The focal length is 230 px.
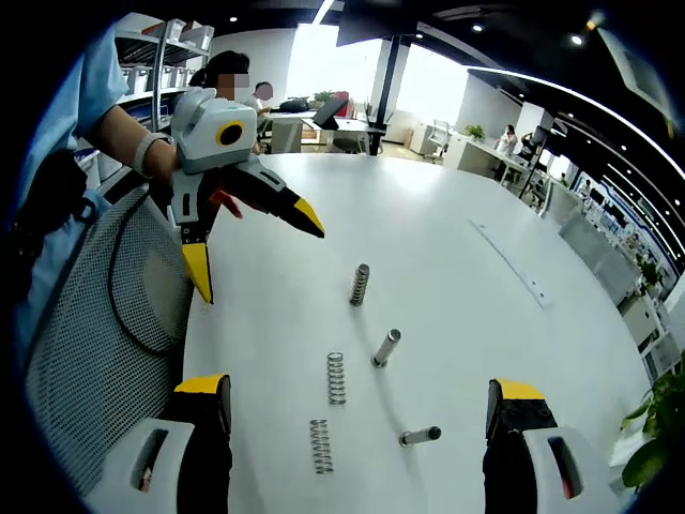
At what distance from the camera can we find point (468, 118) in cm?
351.9

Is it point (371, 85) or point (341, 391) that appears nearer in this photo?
point (341, 391)

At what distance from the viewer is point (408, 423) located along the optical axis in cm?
18.1

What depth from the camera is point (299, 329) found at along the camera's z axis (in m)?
0.240

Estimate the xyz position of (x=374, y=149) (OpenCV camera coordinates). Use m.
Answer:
(0.097, -0.582, 0.943)

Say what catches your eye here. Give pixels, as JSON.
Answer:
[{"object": "mesh chair", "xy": [97, 353]}]

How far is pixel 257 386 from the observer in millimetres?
187

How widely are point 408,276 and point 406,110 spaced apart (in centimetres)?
467.8

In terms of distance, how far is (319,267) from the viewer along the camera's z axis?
314mm

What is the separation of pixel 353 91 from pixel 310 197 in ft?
13.245

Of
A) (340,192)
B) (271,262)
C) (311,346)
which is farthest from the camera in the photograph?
(340,192)

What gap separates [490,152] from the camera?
2.486 metres

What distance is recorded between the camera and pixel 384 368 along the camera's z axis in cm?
22.3

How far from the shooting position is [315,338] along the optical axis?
0.236 metres

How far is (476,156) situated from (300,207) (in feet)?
12.792

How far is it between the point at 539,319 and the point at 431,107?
484.1 centimetres

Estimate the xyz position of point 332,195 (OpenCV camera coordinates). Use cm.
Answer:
(-4.6, -17.3, 47.8)

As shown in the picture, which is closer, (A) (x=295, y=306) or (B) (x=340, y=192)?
(A) (x=295, y=306)
